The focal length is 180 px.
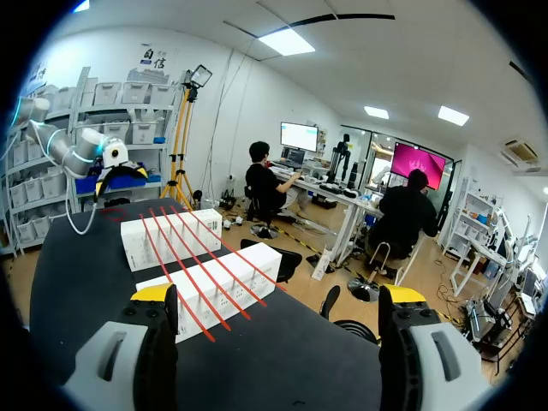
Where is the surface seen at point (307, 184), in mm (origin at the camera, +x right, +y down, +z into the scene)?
(319, -275, 1940)

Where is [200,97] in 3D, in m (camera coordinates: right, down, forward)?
(-1.111, -1.610, 2.043)

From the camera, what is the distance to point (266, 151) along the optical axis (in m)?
1.958

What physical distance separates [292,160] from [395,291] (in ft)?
8.728

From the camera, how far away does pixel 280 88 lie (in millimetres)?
3060

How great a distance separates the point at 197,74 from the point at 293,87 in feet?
8.756

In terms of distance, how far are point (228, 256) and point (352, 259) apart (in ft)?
6.966

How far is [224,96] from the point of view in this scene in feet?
7.626

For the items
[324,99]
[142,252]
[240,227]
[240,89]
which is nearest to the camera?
[142,252]

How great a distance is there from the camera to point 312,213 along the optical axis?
11.229 ft

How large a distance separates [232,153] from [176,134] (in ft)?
4.597

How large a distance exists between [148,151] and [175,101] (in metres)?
0.791

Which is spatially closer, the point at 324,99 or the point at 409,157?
the point at 409,157

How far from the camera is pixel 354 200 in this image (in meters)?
1.631

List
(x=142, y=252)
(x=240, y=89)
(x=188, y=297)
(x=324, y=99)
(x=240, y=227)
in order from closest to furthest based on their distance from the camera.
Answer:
(x=188, y=297) < (x=142, y=252) < (x=240, y=227) < (x=240, y=89) < (x=324, y=99)

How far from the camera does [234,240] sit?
2.000 m

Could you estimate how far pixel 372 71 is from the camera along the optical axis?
1.863 metres

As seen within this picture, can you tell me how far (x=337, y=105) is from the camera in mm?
4243

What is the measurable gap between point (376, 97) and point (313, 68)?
1.451 m

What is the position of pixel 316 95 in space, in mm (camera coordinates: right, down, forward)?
(967, -2918, 3878)

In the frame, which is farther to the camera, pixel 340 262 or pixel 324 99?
pixel 324 99

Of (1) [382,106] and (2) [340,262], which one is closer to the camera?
(2) [340,262]

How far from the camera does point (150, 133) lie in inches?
53.01
